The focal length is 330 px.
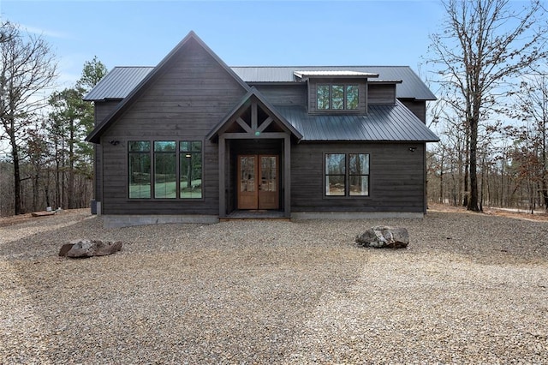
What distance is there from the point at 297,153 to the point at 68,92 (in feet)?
70.2

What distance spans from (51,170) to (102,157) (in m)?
17.5

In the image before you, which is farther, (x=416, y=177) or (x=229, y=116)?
(x=416, y=177)

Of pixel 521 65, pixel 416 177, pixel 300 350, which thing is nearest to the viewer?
pixel 300 350

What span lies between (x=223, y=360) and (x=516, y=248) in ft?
26.0

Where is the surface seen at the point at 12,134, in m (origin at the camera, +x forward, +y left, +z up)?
(19.31, 15.45, 2.86)

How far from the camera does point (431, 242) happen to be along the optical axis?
27.3 feet

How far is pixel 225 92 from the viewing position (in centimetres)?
1160

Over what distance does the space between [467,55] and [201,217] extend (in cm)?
1577

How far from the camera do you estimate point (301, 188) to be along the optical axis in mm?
12672

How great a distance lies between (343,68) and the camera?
18.8 metres

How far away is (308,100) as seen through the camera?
14227 mm

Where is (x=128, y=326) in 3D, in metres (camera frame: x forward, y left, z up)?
(3.55, 1.59, -1.56)

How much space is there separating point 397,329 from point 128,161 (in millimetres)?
10754

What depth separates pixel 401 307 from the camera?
13.1 feet

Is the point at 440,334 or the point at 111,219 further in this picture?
the point at 111,219

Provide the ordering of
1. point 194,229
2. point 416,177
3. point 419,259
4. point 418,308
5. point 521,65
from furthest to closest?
point 521,65 > point 416,177 > point 194,229 > point 419,259 > point 418,308

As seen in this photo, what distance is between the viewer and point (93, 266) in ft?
20.6

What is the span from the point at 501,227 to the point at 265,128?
329 inches

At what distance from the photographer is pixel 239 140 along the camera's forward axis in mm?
13359

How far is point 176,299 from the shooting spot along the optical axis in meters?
4.32

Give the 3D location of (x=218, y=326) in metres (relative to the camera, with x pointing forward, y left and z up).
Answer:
(3.49, 0.59, -1.54)
